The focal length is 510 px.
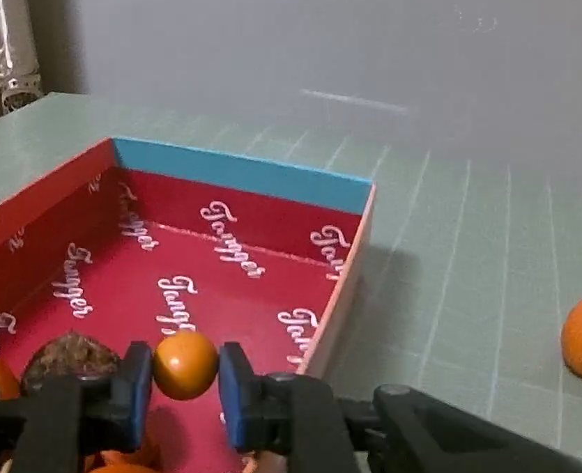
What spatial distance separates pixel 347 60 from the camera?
0.506 metres

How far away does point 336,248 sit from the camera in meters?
0.297

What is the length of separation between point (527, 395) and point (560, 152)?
31.4cm

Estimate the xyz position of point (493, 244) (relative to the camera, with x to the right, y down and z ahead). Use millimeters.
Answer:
(140, 5, 339)

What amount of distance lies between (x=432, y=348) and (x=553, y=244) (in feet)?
0.518

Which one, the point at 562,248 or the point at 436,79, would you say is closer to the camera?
the point at 562,248

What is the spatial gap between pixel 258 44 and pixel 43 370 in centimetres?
44.3

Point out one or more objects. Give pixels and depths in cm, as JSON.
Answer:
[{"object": "small orange fruit", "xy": [185, 366], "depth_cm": 12.4}, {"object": "red box", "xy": [239, 173], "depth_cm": 29.5}, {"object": "dark brown fruit", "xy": [71, 354], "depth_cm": 19.0}]

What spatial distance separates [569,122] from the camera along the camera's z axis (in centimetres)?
43.9

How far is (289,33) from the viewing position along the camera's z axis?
0.517 metres

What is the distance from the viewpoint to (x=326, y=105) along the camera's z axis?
21.16 inches

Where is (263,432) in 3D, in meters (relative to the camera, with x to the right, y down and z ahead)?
(-0.004, 0.037, 0.093)

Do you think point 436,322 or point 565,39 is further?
point 565,39

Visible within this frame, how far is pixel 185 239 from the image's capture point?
12.52 inches

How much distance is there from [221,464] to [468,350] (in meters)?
0.137

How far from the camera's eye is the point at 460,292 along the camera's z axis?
293mm

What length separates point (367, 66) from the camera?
50.1cm

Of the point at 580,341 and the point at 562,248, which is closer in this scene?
the point at 580,341
